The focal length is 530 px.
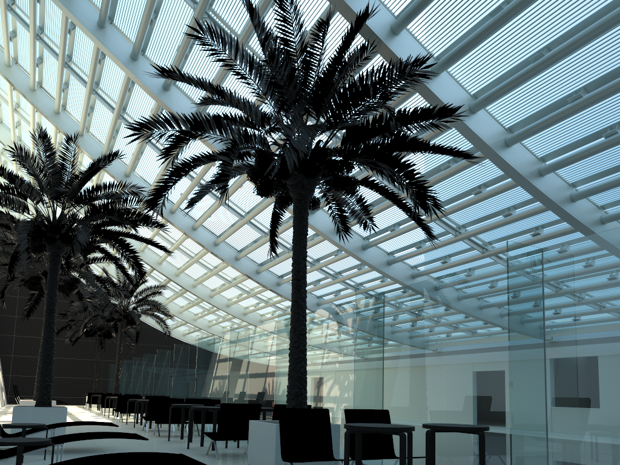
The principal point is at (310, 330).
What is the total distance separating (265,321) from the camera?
26480 mm

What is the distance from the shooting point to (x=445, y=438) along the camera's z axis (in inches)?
261

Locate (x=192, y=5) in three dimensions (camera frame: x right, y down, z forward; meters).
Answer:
(-2.33, -6.45, 10.46)

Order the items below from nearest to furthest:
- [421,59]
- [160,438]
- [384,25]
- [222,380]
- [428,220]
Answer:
[421,59] < [384,25] < [160,438] < [428,220] < [222,380]

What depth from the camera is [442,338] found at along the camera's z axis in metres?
6.82

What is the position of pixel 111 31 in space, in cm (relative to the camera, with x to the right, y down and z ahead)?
(-473, -714, 1259)

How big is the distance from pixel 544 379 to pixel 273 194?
5.24 m

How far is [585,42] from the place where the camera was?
743 cm

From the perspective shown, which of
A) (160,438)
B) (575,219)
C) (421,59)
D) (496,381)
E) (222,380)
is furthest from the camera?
(222,380)

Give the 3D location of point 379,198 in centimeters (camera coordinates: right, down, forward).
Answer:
(177, -337, 1344)

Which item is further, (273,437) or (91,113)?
(91,113)

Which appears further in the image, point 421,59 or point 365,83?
point 365,83

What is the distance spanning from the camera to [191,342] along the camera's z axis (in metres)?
37.4

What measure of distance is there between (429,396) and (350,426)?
2342 mm

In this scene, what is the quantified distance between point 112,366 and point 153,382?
37.5 feet

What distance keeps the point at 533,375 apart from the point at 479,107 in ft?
19.1

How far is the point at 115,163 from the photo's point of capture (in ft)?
60.0

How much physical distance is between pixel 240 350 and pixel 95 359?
22134 mm

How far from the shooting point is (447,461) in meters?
6.55

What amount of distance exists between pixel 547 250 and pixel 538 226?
7479 millimetres

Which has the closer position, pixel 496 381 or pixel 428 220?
pixel 496 381

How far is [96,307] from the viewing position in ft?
74.6

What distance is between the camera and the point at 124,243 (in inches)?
476
